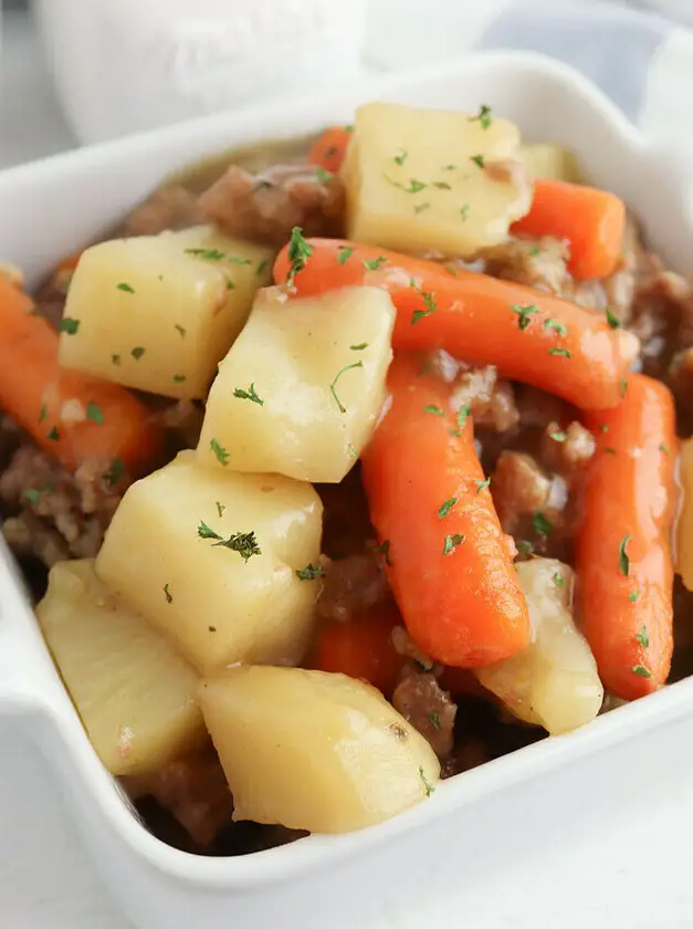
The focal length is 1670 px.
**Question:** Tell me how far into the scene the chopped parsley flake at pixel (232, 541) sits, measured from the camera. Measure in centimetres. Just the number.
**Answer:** 22.6

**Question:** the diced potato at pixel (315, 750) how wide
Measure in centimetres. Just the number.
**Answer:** 2.1

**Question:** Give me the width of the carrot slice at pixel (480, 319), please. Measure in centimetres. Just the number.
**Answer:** 1.3

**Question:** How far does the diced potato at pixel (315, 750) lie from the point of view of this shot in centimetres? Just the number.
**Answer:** 21.3

